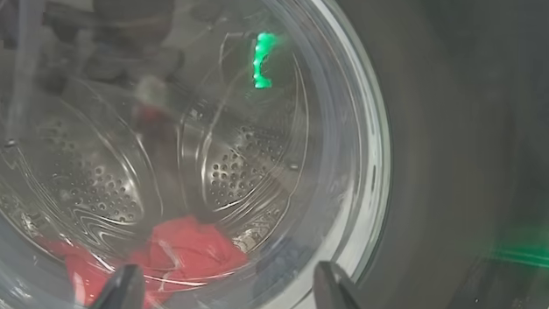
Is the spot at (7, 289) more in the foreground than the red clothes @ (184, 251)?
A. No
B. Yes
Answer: B.
